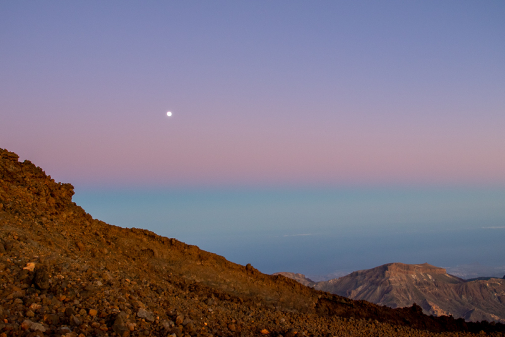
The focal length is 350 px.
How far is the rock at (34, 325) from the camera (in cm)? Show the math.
Endpoints: (21, 325), (45, 328)
Real size ~ 40.3 cm
Size in the image = sqrt((45 - 21)**2 + (328 - 325)**2) = 24 px
Depth = focal length * real size / size in the image = 350 * 40.3 / 24 = 587.7 cm
